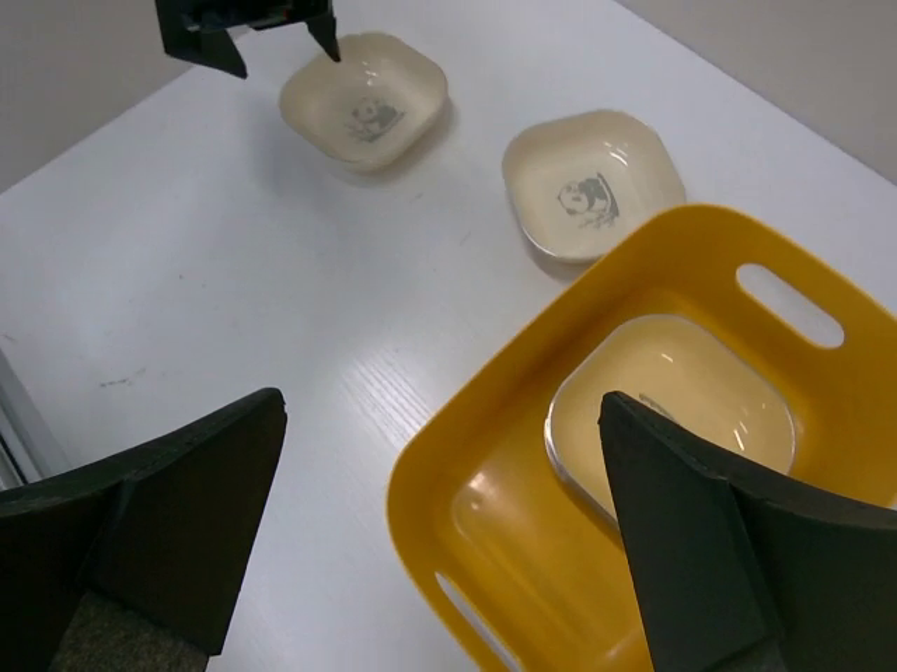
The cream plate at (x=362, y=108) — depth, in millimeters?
556 mm

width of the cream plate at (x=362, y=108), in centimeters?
14.1 cm

